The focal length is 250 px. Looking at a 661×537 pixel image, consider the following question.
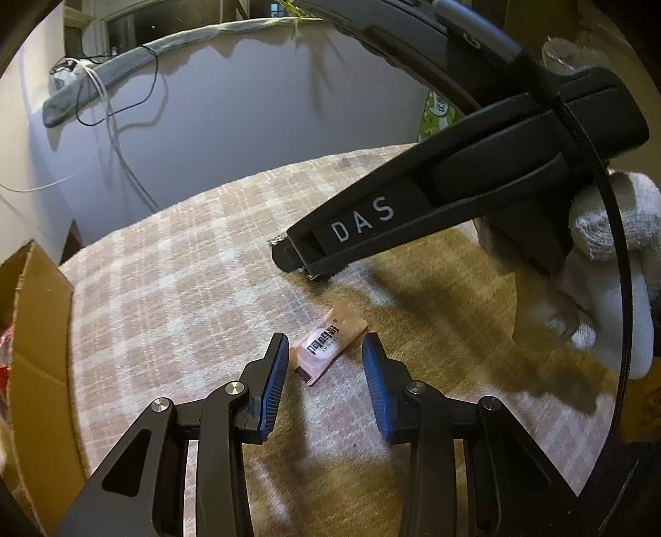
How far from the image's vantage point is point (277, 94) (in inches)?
19.42

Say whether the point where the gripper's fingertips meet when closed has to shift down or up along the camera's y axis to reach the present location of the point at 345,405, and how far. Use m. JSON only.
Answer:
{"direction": "down", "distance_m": 0.032}

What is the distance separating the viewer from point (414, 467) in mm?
44

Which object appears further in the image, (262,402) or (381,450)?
(381,450)

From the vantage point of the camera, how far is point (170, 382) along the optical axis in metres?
0.12

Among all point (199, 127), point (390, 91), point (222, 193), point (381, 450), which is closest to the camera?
point (381, 450)

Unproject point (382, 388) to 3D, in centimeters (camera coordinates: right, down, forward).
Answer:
(1.9, 3.8, 7.6)

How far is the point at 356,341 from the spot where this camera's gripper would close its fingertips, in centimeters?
2.1

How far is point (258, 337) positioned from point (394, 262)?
0.10 m

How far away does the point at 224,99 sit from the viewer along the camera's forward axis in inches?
17.40

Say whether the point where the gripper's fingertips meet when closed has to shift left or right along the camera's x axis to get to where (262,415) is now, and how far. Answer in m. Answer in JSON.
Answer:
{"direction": "left", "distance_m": 0.019}

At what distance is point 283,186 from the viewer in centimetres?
22.3

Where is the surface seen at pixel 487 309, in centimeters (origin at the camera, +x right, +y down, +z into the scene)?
(11.7, 2.5, 15.6)

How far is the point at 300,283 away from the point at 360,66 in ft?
2.26

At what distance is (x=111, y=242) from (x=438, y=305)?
28.0 centimetres

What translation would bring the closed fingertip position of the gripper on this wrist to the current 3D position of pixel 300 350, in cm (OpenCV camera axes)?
(-1.4, 0.6, 0.2)

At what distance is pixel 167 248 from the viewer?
17.4 centimetres

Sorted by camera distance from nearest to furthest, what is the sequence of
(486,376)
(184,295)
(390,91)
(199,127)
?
(486,376) < (184,295) < (199,127) < (390,91)

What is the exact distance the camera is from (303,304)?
0.15 m

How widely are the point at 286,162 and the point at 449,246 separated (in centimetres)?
59.3

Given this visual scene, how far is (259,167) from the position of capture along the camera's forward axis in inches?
24.82

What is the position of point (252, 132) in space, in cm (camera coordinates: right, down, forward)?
(-18.2, -35.2, 54.3)

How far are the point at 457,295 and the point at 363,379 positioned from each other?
0.09 m

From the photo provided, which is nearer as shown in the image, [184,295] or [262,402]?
[262,402]

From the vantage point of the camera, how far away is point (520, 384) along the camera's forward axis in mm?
121

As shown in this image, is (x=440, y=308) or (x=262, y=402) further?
(x=440, y=308)

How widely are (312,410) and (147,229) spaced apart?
7.87 inches
